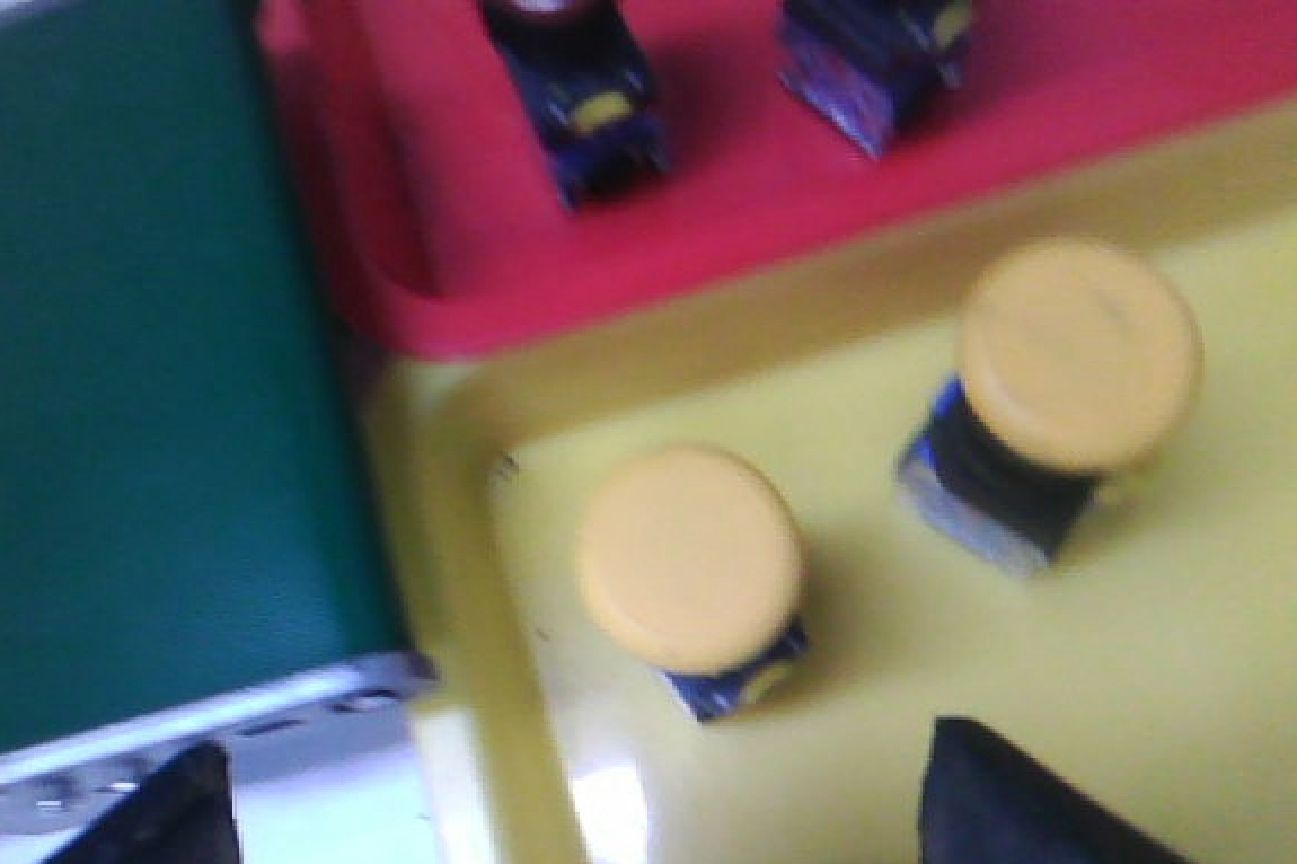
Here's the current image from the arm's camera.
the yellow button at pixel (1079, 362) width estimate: 4 centimetres.
